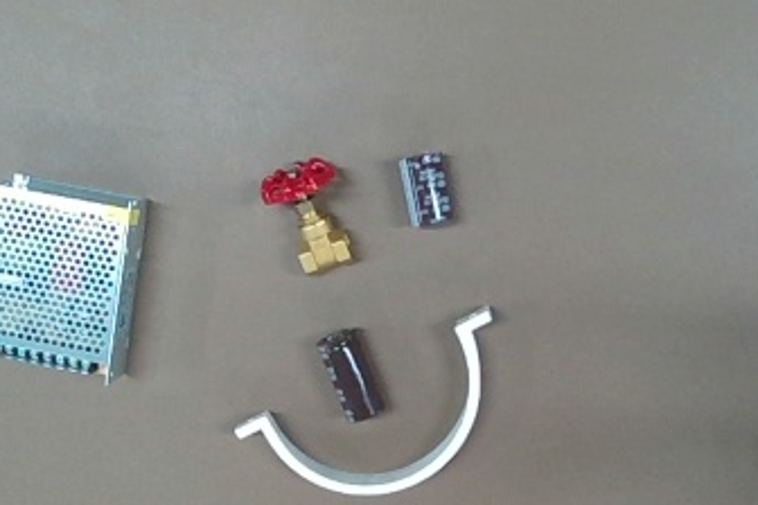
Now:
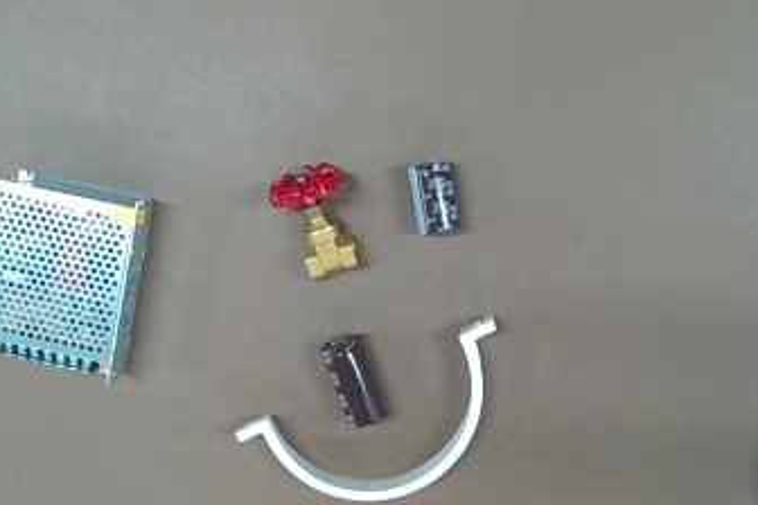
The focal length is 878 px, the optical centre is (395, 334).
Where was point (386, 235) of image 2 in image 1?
[380, 228]
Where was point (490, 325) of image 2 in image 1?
[486, 316]
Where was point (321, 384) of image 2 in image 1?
[318, 379]
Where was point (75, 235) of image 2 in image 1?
[70, 237]
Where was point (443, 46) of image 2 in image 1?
[431, 37]
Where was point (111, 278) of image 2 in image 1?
[107, 279]
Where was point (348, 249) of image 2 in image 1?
[341, 243]
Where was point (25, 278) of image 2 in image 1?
[22, 281]
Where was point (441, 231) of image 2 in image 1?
[433, 222]
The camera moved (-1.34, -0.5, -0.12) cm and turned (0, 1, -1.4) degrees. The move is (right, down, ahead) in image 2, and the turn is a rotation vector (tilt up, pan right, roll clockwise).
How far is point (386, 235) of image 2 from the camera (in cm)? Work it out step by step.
In image 1: (380, 228)
Lens distortion: small
With the camera's turn undone = (380, 228) rotated by (0, -1, 1.4) degrees = (367, 227)
Parallax in x = 367 − 386 = -19 px
Pixels from centre = 367 − 395 = -28 px
Depth = (focal length × move right − pixels from centre × move ahead) ÷ parallax = (878 × (-1.34) − (-28) × (-0.12)) ÷ (-19) = (-1176.52 − 3.36) ÷ (-19) = -1179.88 ÷ (-19) = 62.1 cm
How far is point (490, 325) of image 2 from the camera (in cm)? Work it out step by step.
In image 1: (486, 316)
Lens distortion: small
With the camera's turn undone = (486, 316) rotated by (0, -1, 1.4) degrees = (471, 318)
Parallax in x = 471 − 490 = -19 px
Pixels from centre = 471 − 395 = 76 px
Depth = (focal length × move right − pixels from centre × move ahead) ÷ parallax = (878 × (-1.34) − 76 × (-0.12)) ÷ (-19) = (-1176.52 − (-9.12)) ÷ (-19) = -1167.4 ÷ (-19) = 61.4 cm
